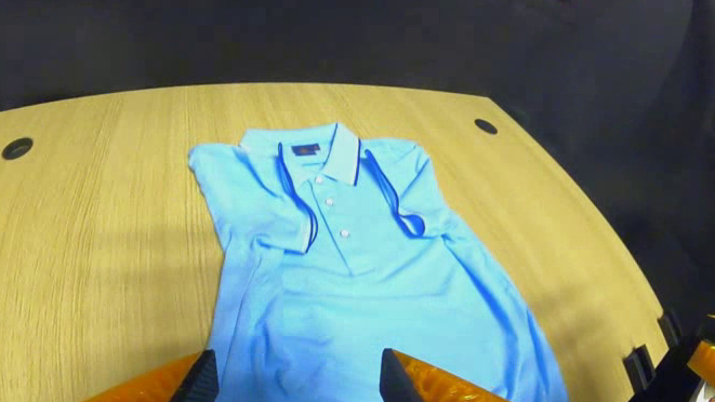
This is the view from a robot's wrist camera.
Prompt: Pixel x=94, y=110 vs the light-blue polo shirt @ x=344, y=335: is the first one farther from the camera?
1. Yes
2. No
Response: 1

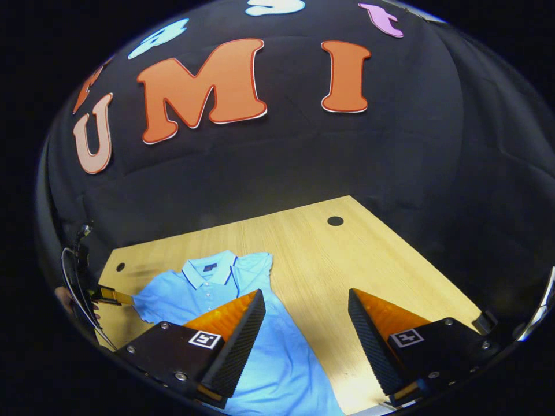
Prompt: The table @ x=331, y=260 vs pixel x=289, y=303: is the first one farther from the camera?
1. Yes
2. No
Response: 1

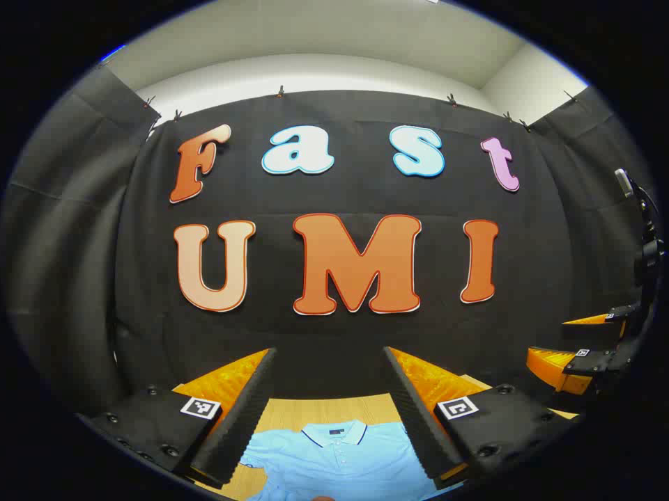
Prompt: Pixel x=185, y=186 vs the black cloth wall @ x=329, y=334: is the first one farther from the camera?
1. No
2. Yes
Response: 2

